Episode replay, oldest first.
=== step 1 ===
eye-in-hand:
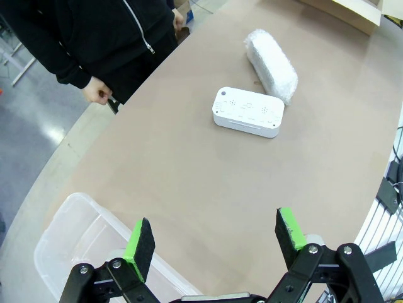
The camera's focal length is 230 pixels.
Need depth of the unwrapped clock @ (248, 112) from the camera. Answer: 423 mm
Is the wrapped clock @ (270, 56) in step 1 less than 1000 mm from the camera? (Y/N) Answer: Y
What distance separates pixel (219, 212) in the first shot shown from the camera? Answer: 420 mm
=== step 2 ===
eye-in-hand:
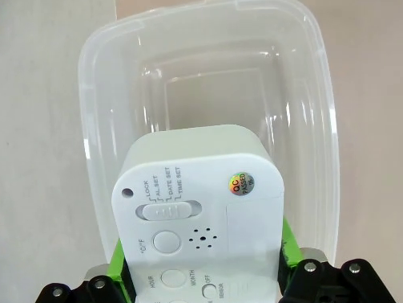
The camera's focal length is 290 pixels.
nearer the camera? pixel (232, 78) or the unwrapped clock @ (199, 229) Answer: The unwrapped clock @ (199, 229)
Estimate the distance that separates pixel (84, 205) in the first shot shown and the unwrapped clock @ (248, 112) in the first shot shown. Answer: 360 mm
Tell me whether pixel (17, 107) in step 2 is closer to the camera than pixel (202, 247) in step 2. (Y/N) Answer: N
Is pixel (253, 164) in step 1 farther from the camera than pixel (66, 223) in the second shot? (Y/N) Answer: N
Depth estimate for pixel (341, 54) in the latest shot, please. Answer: 287 mm
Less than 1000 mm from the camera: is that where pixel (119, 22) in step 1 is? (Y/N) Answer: Y
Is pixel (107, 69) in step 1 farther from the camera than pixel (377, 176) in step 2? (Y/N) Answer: Y
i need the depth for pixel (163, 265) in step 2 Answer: 123 mm
